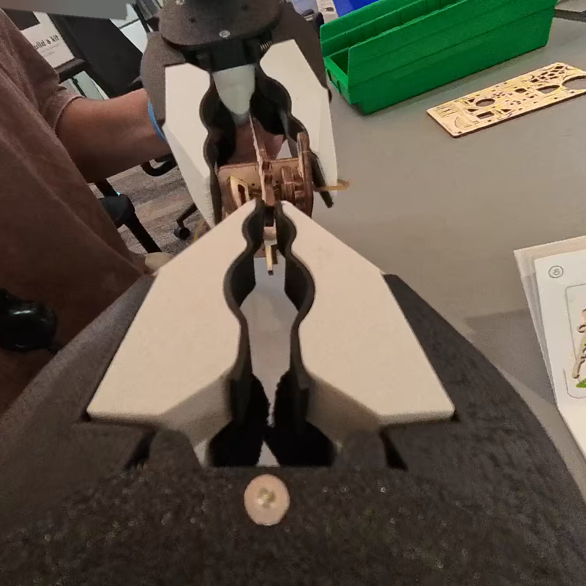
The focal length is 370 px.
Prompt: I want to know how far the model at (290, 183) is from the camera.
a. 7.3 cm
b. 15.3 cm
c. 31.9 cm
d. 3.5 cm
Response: b

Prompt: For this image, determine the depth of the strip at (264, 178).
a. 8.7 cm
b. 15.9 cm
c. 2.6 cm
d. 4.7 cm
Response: b

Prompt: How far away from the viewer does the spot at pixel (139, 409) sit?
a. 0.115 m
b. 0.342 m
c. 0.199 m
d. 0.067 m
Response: d

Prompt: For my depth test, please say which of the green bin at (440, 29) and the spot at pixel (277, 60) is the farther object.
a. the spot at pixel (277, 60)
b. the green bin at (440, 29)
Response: b

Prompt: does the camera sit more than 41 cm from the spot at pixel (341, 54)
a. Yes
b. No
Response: a

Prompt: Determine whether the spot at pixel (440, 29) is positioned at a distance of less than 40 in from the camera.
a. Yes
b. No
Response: a

